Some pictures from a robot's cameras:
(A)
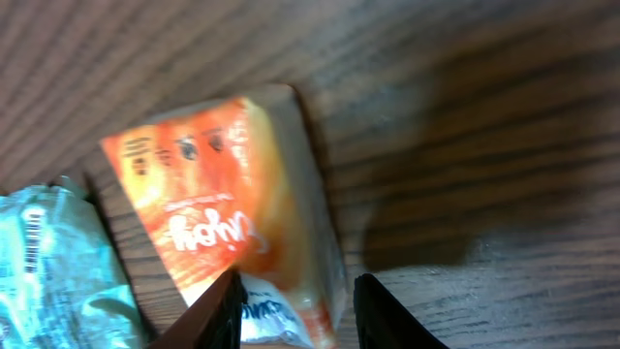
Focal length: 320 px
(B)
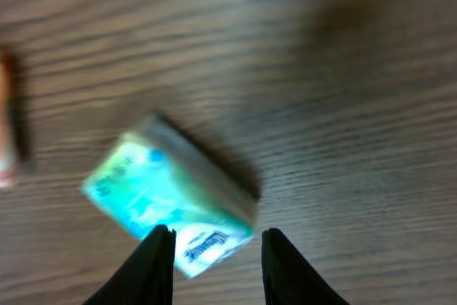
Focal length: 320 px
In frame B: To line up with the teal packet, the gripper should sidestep left.
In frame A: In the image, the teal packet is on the left.
